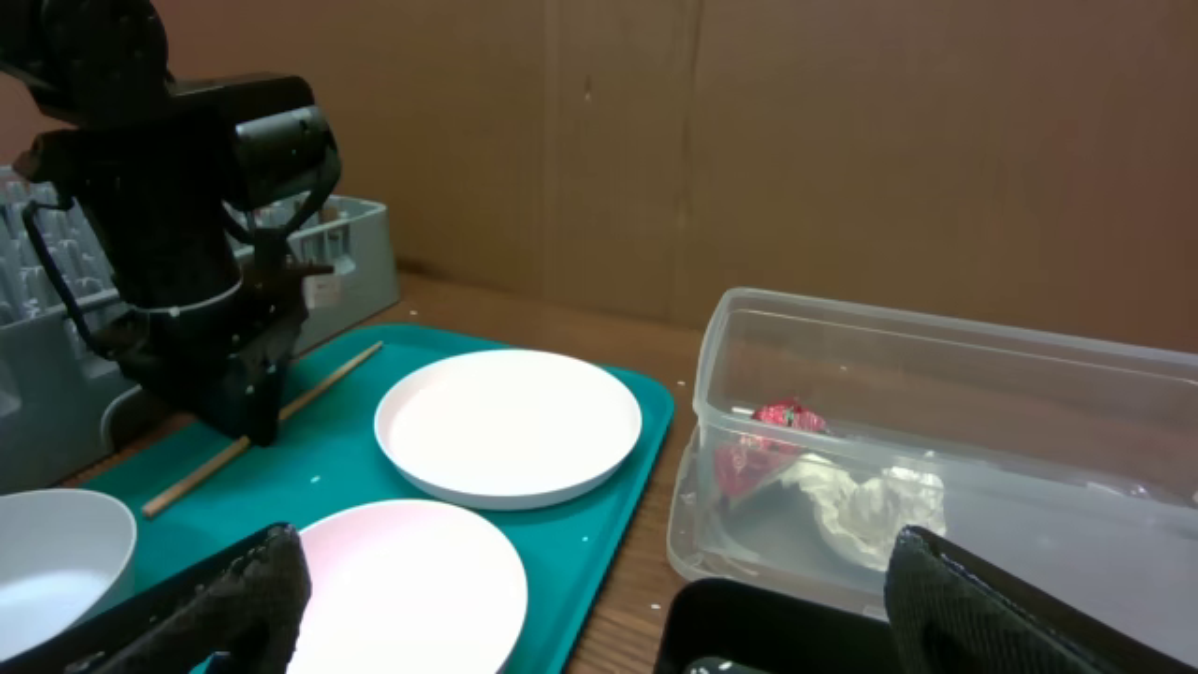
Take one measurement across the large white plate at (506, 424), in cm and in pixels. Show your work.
Actual size ~ 17.9 cm
Opposite edges: (375, 429), (639, 429)
Apparent size = 639 - 375 = 264 px
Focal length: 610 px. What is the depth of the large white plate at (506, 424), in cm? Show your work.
Distance = focal length * actual size / apparent size = 610 * 17.9 / 264 = 41.4 cm
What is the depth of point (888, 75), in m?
0.49
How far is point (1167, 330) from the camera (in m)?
0.49
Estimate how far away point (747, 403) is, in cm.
46.8
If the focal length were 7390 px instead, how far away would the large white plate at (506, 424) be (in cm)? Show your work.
Distance = focal length * actual size / apparent size = 7390 * 17.9 / 264 = 501.1 cm
